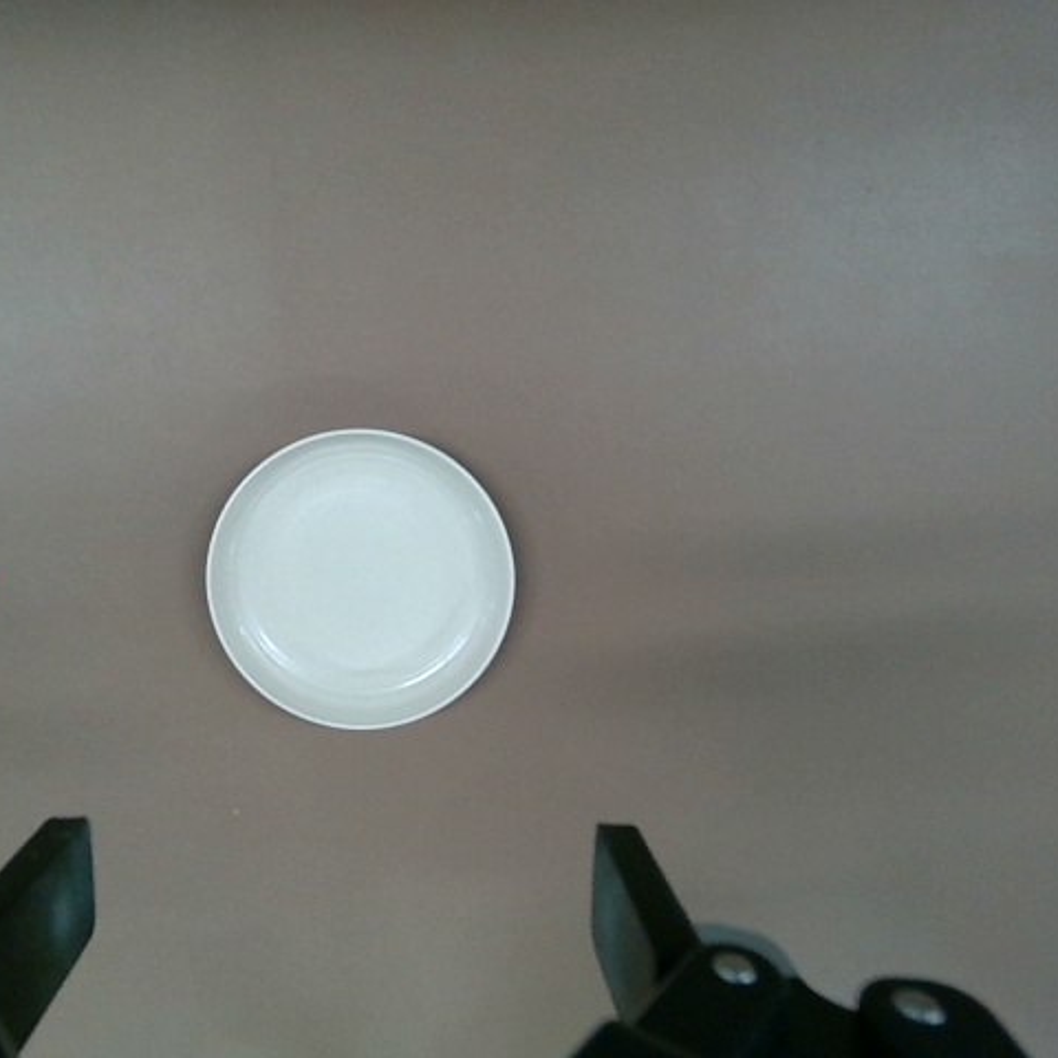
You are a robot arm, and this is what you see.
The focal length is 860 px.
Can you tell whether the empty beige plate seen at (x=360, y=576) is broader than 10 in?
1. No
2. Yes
1
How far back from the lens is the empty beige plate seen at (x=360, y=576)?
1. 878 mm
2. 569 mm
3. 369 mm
2
